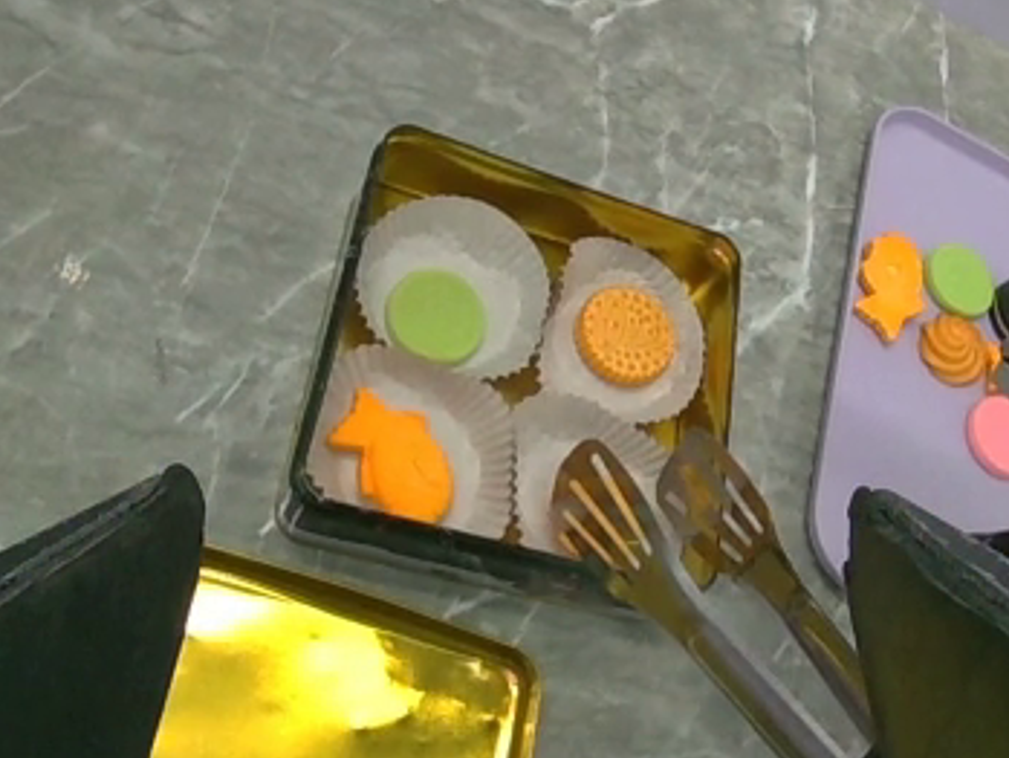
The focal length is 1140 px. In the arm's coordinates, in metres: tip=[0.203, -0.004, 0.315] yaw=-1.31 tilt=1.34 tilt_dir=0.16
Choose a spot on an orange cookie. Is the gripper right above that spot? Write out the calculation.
Orange cookie: pixel (623, 328)
Going straight down, the gripper lands at: (209, 753)
Error right in the image ≈ 0.154 m
Error up in the image ≈ 0.193 m
Image right, in the arm's axes = (cos(yaw), sin(yaw)) = (cos(-1.31), sin(-1.31)) = (0.258, -0.966)
Image up, in the arm's axes = (-sin(yaw), cos(yaw)) = (0.966, 0.258)
Move = error right × image right + error up × image up = 0.154 × (0.258, -0.966) + 0.193 × (0.966, 0.258) = (0.226, -0.099) m
Target = tip + move = (0.203, -0.004) + (0.226, -0.099) = (0.429, -0.103) m
Length of the move = √(0.226² + (-0.099)²) = 0.247 m
Lined up (within 0.02 m)? 0.247 ≥ 0.02, so no
